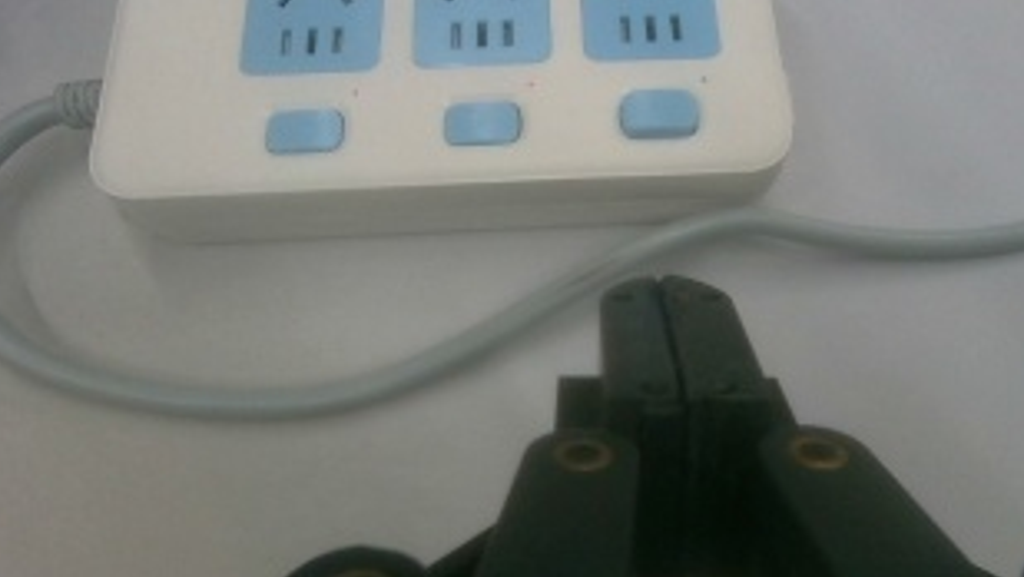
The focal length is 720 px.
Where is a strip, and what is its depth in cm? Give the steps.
Pixel: (442, 74)
Endpoints: (105, 102), (783, 77)
Apparent size = sqrt((783 - 105)^2 + (102 - 77)^2) = 678 px
True size: about 16.4 cm
Distance from the camera = focal length * true size / apparent size = 720 * 16.4 / 678 = 17.4 cm
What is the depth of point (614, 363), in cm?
9.1
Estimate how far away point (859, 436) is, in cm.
18.0
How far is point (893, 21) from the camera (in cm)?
21.9
